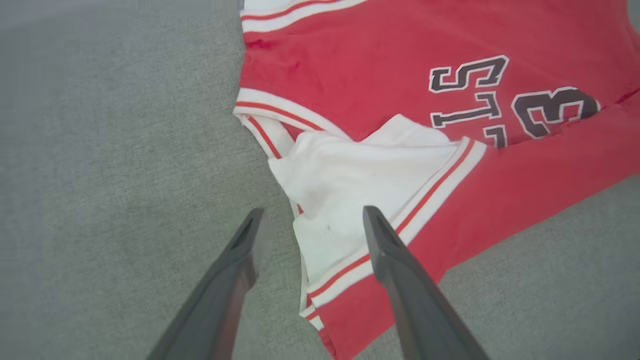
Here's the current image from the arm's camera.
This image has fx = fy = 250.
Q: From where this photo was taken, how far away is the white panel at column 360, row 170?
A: The camera is 17.5 cm from the white panel at column 360, row 170.
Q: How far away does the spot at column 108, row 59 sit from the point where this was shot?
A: The depth is 20.2 cm.
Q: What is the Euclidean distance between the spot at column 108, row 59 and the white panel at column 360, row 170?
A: Approximately 23.1 cm.
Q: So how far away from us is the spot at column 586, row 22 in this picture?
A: The depth is 23.9 cm.
